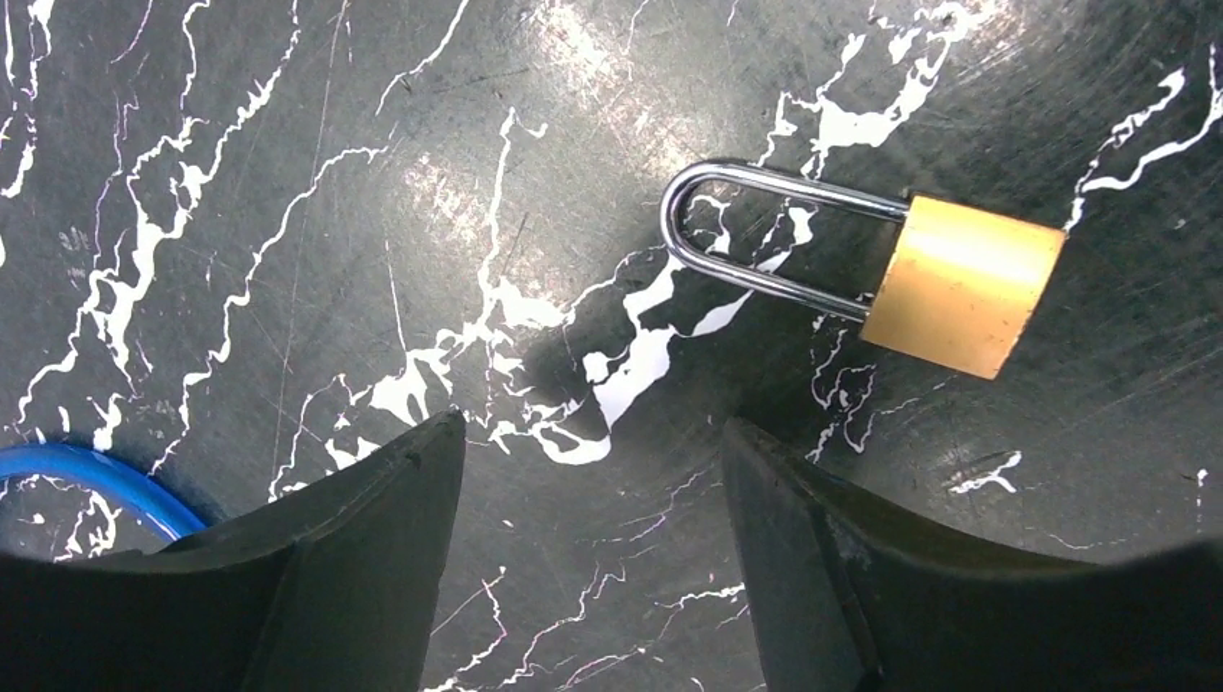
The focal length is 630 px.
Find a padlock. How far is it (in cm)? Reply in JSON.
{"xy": [974, 258], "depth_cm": 11.0}
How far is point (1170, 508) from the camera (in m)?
0.126
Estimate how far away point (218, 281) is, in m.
0.191
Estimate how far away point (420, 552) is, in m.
0.115
